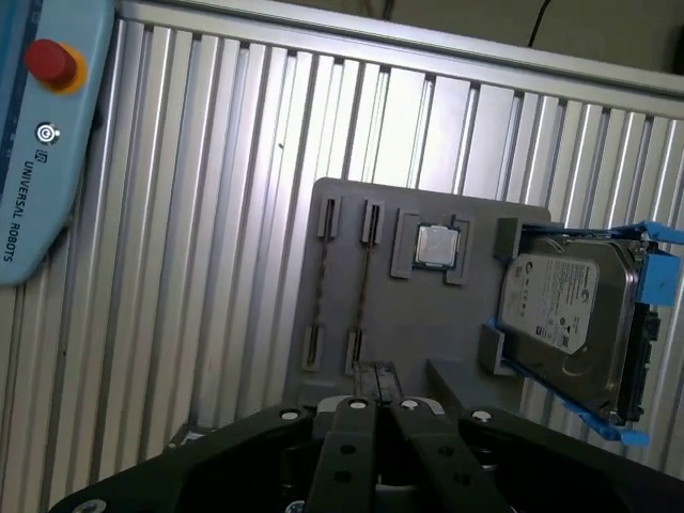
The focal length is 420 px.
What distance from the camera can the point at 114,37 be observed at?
0.347 meters

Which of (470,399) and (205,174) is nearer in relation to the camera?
(470,399)

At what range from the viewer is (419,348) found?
36.5 centimetres

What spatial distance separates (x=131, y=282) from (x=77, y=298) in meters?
0.050

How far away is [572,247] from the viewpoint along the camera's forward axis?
0.269 metres

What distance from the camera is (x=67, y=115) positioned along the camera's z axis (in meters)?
0.321

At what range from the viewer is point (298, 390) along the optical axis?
0.366m

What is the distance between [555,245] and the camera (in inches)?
11.36

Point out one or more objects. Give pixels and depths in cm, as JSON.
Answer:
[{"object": "ram", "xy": [363, 285], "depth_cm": 35.9}, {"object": "grey holder", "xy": [354, 202], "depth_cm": 35.3}, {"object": "blue teach pendant", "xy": [43, 160], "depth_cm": 32.3}]

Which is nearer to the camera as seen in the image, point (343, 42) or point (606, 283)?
point (606, 283)

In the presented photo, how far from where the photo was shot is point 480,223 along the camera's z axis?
35.8 cm

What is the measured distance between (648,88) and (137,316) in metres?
0.483

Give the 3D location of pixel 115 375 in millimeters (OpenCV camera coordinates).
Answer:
(-201, 101, 371)

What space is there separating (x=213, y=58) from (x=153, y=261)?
0.587 feet

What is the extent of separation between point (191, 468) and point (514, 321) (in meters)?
0.294

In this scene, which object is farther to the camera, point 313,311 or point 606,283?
point 313,311

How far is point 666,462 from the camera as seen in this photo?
389 mm

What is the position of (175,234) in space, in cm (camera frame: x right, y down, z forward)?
(-14.3, -2.3, 36.2)
